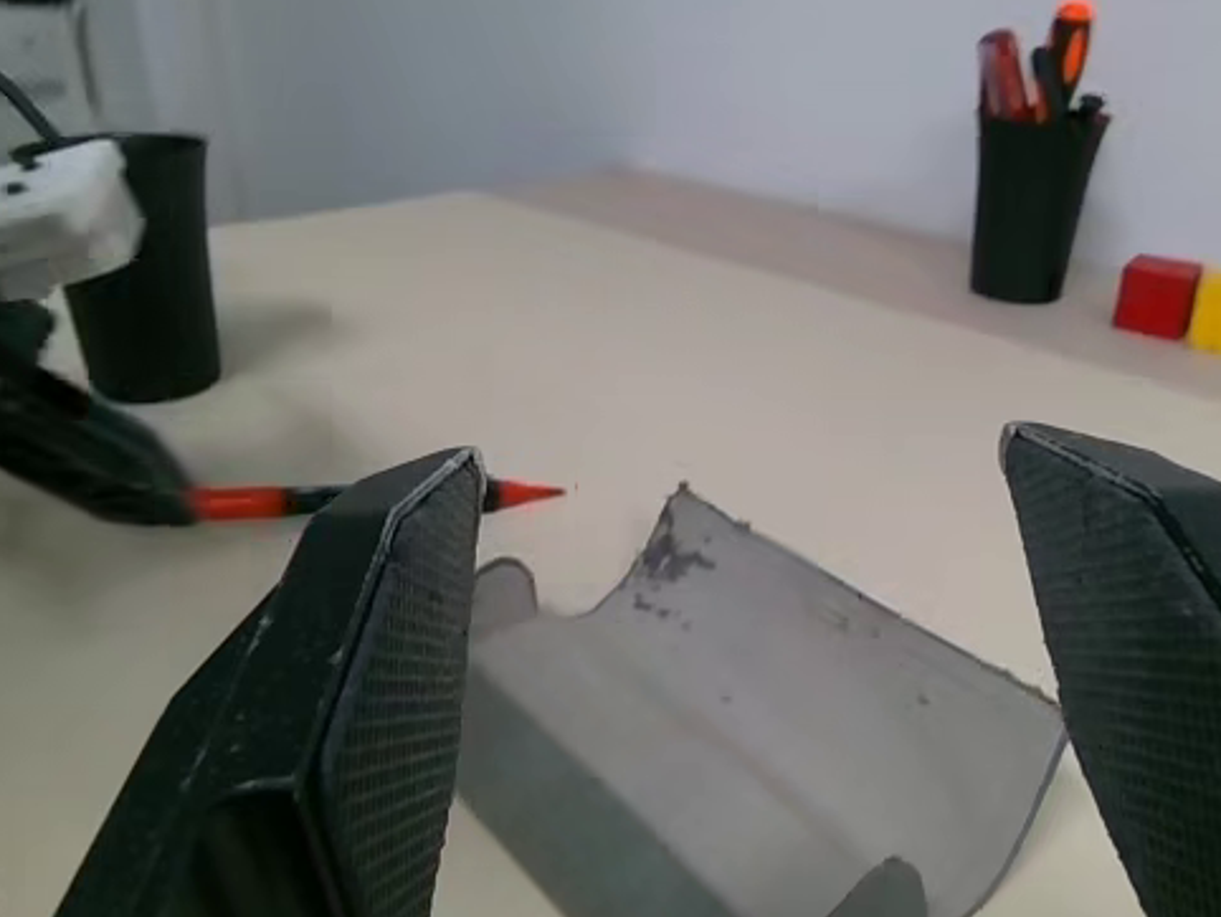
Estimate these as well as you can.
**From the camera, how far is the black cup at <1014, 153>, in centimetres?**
59.6 centimetres

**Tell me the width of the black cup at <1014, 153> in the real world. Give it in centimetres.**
6.0 centimetres

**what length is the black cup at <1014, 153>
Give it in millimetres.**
113 millimetres

